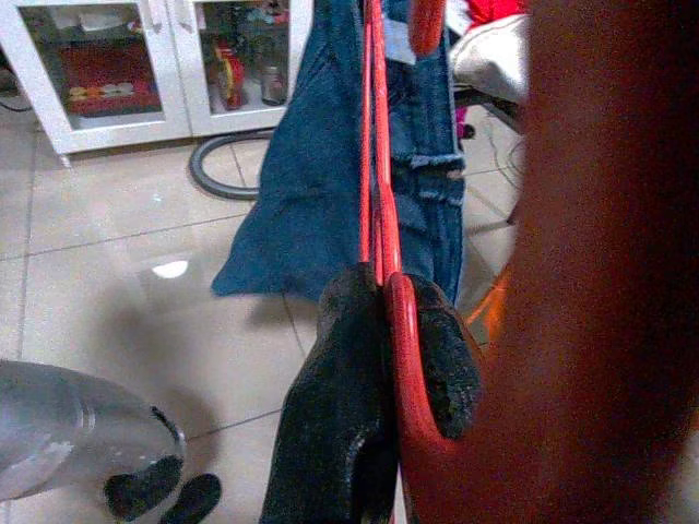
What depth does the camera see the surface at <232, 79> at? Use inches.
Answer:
48.0 inches
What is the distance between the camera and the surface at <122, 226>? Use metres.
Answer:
1.064 metres
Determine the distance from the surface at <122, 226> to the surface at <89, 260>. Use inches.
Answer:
4.5 inches
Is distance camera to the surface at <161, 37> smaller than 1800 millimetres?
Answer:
Yes
